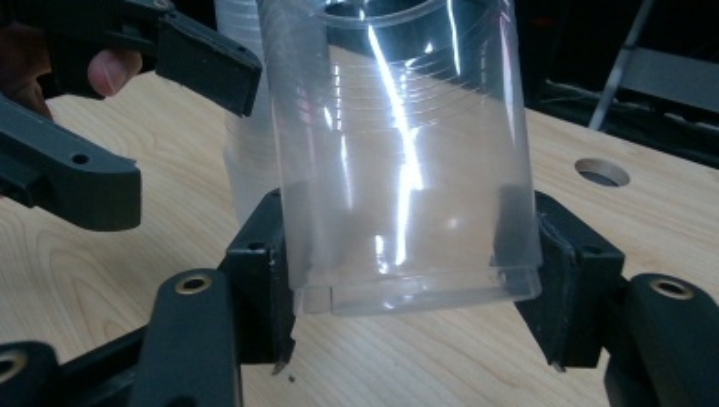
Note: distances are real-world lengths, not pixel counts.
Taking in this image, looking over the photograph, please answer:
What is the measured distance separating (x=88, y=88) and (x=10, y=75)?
2.6 cm

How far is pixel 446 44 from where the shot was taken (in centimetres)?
6.9

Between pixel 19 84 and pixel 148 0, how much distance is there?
0.066 metres

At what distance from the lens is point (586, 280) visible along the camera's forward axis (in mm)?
70

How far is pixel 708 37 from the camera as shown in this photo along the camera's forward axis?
1.386m

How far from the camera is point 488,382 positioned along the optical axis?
0.720ft

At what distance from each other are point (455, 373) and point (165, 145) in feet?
1.138

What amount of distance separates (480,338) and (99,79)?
234 millimetres

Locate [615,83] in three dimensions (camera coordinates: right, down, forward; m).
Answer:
(0.958, -0.451, 1.452)

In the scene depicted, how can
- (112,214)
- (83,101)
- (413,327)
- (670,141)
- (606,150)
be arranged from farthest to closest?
1. (670,141)
2. (83,101)
3. (606,150)
4. (413,327)
5. (112,214)

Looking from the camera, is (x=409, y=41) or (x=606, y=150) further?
(x=606, y=150)

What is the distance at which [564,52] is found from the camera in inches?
75.67

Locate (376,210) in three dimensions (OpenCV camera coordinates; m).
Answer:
(0.003, 0.001, 0.068)

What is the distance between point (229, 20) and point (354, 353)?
186 mm

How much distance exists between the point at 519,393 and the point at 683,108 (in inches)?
82.53

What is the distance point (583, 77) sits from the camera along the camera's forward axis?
192.4 cm

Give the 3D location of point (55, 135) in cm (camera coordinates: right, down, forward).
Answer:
(-7.1, -1.6, 9.2)

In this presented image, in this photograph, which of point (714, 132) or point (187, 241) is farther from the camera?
point (714, 132)

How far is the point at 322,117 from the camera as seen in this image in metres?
0.070

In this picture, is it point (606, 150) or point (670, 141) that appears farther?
point (670, 141)

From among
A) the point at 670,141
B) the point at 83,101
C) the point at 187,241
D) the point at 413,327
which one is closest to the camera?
the point at 413,327

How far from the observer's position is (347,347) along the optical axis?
0.767ft

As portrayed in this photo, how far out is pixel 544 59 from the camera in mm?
1566
